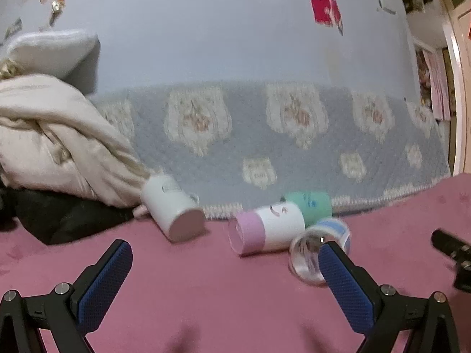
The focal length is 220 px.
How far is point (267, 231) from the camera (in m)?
0.311
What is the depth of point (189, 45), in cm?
65.0
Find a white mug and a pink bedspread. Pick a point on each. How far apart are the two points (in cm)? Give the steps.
White mug: at (180, 217), depth ≈ 33.2 cm
Pink bedspread: at (201, 324), depth ≈ 18.2 cm
Gap across the image ≈ 9.5 cm
Depth gap = 33.2 - 18.2 = 15.0 cm
Straight-line distance = √(gap across the image² + depth gap²) = √(9.5² + 15.0²) = 17.8 cm
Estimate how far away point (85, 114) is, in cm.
37.9
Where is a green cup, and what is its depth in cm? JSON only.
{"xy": [315, 206], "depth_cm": 37.9}
